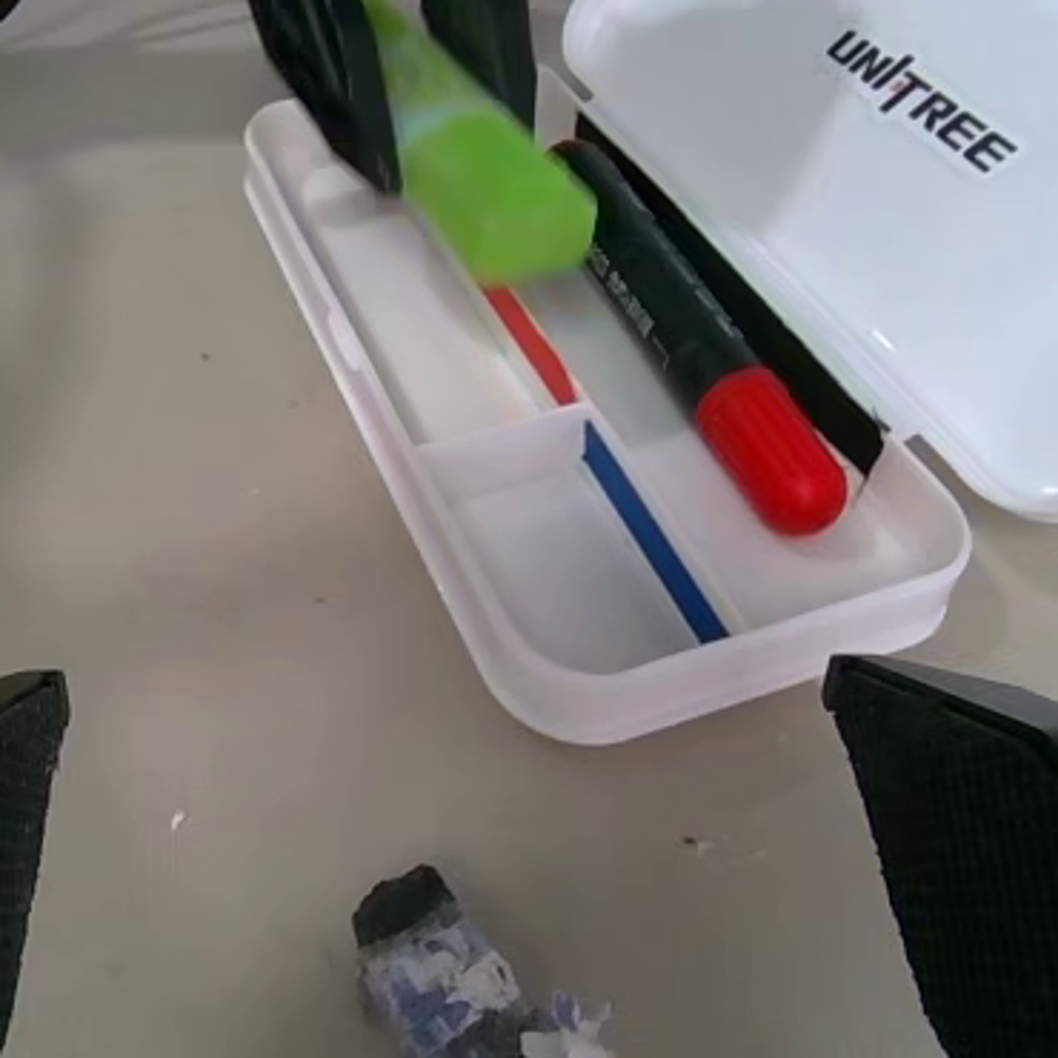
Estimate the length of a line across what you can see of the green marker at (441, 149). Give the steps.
Actual size ≈ 2.7 cm
Edge pixels: (404, 187), (493, 98)
Apparent size = √((493 - 404)² + (187 - 98)²) = 126 px
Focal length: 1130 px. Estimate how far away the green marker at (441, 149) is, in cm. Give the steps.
Distance from the camera = focal length × actual size / apparent size = 1130 × 2.7 / 126 = 24.2 cm
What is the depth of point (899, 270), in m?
0.244
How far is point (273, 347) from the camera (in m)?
0.272
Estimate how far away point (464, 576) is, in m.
0.208
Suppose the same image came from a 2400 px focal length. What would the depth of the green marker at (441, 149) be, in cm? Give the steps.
Distance from the camera = focal length × actual size / apparent size = 2400 × 2.7 / 126 = 51.4 cm
